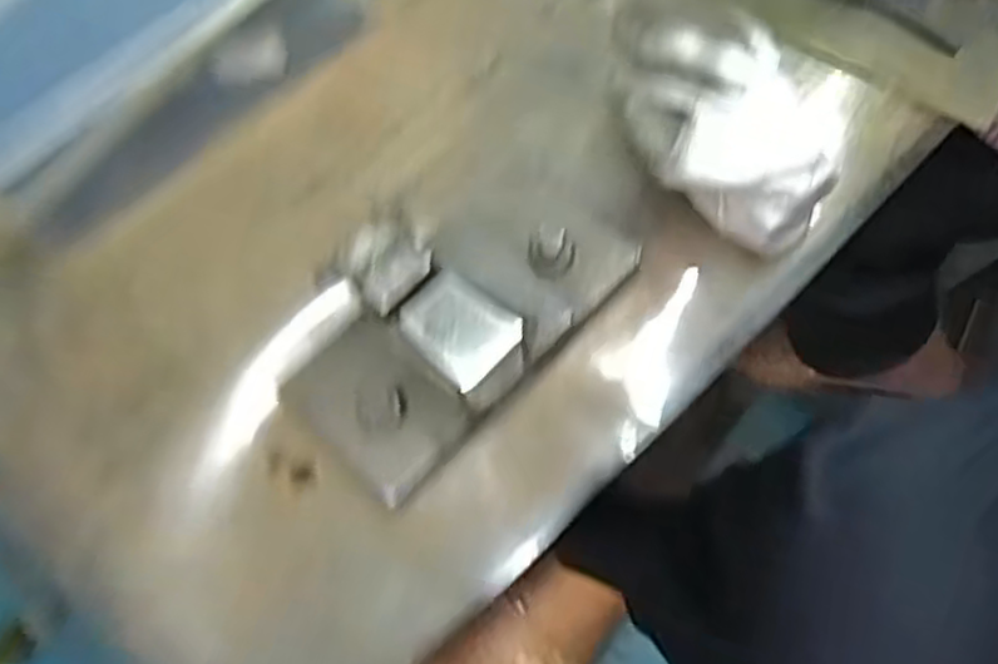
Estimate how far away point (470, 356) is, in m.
0.294
